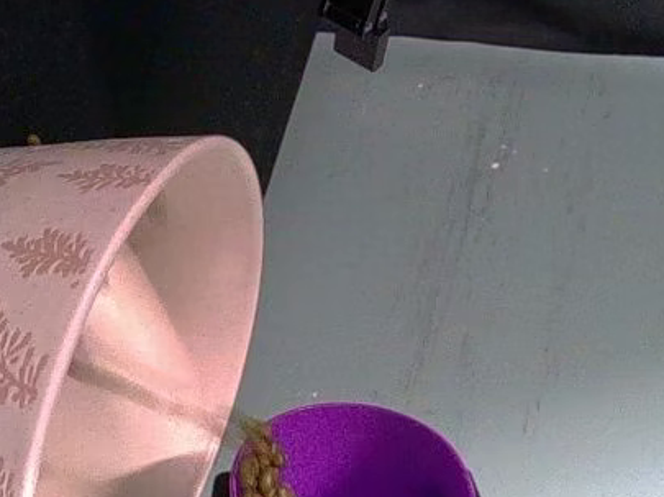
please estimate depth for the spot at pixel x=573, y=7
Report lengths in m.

0.751 m

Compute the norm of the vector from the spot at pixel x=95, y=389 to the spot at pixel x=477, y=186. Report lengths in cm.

64.7 cm

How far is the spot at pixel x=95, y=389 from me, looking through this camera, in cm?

22.3 cm

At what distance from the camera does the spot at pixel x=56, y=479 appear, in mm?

199 mm

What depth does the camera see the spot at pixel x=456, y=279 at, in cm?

77.2 cm

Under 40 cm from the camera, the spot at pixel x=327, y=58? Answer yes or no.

No

